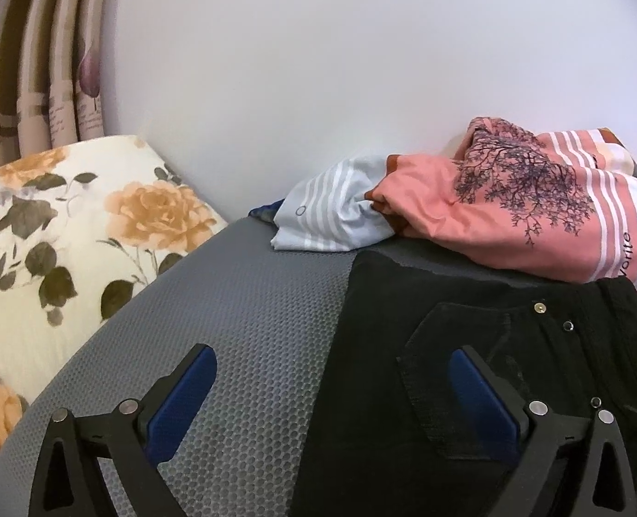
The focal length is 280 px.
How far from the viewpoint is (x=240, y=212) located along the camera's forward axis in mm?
551

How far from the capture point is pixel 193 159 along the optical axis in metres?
0.53

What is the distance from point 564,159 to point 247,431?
1.532 feet

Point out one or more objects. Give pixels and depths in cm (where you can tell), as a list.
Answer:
- grey mesh mat (248,321)
- floral pillow (54,237)
- black pants (429,359): 14.8 cm
- pale striped cloth (326,214): 32.9 cm

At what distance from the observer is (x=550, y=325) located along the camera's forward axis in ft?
0.49

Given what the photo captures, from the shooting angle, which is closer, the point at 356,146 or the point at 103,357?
the point at 103,357

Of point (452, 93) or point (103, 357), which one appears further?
point (452, 93)

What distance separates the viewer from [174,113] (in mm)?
485

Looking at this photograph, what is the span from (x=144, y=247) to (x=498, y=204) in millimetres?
432

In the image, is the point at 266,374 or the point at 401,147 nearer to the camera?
the point at 266,374

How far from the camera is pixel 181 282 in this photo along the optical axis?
0.29 metres

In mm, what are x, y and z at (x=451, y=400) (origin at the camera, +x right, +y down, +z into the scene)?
(71, 77, 127)

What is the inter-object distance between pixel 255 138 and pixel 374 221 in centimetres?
28.5

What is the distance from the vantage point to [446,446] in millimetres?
107

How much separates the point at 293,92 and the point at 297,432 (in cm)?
46.1

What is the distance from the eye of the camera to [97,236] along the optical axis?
0.915 ft

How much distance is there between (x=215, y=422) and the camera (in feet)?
0.51

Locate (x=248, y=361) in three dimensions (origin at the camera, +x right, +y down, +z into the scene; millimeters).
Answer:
(-54, 78, 202)
